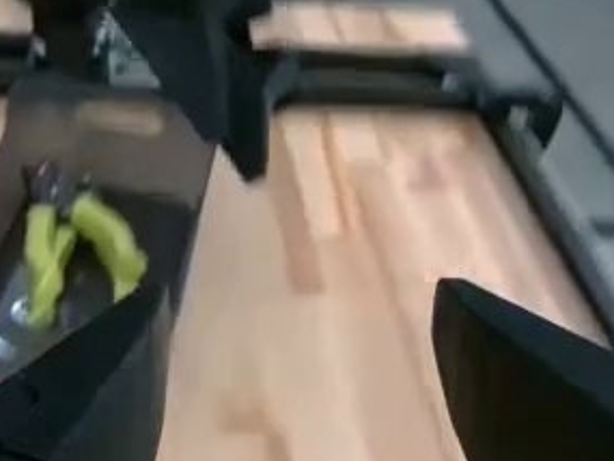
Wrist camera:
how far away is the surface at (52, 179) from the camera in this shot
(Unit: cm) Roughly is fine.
46 cm
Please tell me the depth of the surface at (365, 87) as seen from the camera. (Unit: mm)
625 mm
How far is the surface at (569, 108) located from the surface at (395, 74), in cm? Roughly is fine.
185 cm
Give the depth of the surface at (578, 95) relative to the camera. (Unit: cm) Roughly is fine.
240 cm
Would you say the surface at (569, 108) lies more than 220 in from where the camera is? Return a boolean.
False
